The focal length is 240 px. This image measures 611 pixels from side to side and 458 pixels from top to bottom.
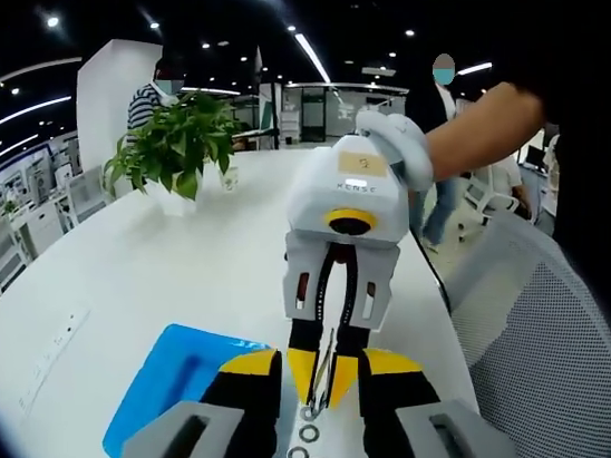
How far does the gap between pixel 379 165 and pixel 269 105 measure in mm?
1939

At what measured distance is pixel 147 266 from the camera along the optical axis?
1.276 ft

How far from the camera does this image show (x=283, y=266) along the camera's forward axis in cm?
39.1

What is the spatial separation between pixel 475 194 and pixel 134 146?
7.770ft

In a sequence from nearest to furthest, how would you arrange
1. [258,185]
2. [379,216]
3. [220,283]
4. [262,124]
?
[379,216]
[220,283]
[258,185]
[262,124]

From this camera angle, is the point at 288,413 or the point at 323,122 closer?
the point at 288,413

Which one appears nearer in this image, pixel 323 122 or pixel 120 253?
pixel 120 253

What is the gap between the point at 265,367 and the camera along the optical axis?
90mm

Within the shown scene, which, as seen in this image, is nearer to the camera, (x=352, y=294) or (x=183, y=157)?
(x=352, y=294)

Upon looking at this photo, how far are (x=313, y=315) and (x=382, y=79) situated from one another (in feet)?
21.286

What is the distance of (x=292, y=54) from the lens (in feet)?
12.949

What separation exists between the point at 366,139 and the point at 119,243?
635mm

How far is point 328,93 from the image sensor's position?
539.0cm

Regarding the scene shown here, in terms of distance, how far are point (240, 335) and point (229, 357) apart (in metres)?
0.056

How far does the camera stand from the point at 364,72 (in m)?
4.730

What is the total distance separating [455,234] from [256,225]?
2304 mm

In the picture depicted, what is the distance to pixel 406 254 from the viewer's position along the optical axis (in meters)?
0.414

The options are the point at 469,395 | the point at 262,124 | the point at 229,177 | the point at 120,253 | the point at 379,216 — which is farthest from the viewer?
the point at 262,124

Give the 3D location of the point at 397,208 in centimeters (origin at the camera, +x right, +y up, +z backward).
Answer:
(4.6, 1.1, -11.2)

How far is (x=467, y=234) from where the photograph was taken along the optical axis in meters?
2.094

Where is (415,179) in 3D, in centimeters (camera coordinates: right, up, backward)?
(6.3, 2.9, -12.5)

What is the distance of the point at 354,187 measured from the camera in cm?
11.0

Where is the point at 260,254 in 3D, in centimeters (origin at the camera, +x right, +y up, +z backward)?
(-8.4, -4.7, -42.9)
